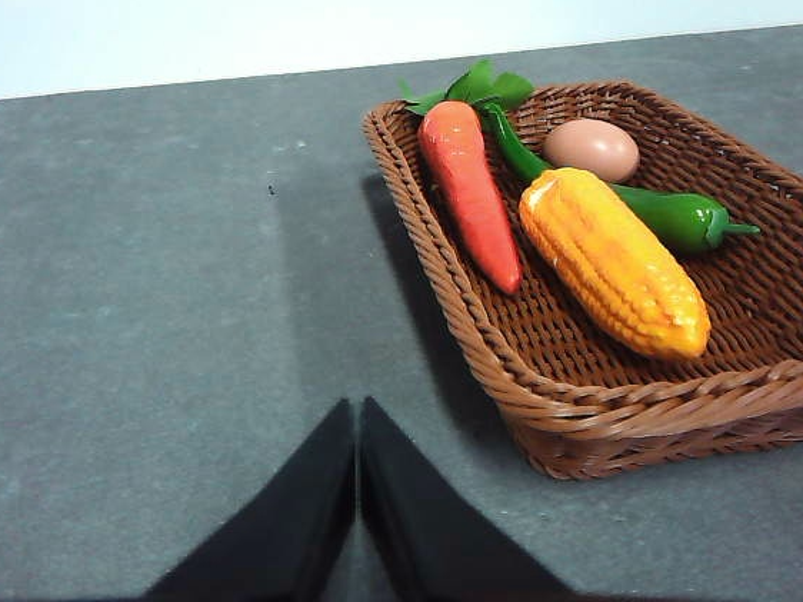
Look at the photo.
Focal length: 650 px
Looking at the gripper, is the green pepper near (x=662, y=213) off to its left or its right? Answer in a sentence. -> With the gripper as reference, the green pepper near (x=662, y=213) sits to the right.
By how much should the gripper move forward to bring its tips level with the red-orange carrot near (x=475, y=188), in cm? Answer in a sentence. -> Along the gripper's pointing direction, the red-orange carrot near (x=475, y=188) lies ahead of the fingertips by 24.8 cm.
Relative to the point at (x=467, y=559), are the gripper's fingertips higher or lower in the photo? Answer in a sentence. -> In the photo, the gripper's fingertips appear higher than the point at (x=467, y=559).
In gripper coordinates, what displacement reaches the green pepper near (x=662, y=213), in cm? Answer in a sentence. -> The gripper should go 15.9 cm right, 2.7 cm down and 22.6 cm forward.
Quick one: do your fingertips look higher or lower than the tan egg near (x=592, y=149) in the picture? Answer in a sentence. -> In the picture, the fingertips appear lower than the tan egg near (x=592, y=149).
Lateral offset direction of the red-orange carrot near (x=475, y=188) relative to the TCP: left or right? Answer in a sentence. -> Measured against the claw, the red-orange carrot near (x=475, y=188) lies right.
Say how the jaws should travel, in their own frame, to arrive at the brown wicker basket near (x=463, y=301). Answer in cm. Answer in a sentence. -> The gripper should go 3.9 cm right, 3.1 cm down and 12.2 cm forward.
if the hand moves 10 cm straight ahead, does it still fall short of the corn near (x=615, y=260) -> yes
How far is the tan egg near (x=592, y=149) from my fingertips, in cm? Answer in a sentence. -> Distance from the claw tips to the tan egg near (x=592, y=149) is estimated at 33.1 cm.
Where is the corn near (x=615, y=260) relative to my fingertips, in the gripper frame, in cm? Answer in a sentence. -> It's 11.2 cm right, 3.0 cm down and 16.3 cm forward in the gripper's frame.
